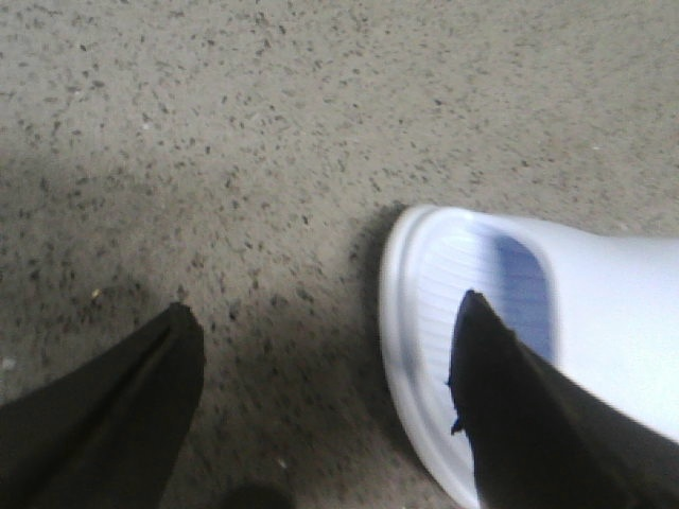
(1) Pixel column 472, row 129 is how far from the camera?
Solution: About 22.3 centimetres from the camera.
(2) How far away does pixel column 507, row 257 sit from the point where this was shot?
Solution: Roughly 17.2 centimetres from the viewpoint.
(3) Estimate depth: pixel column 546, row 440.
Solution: Around 8.0 centimetres.
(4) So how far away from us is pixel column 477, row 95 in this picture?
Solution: 23.0 centimetres or so.
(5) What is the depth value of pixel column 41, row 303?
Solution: Approximately 13.4 centimetres.
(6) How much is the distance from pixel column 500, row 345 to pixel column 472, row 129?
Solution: Close to 14.4 centimetres.
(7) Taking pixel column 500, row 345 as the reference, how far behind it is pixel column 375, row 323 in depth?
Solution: Around 7.9 centimetres deeper.
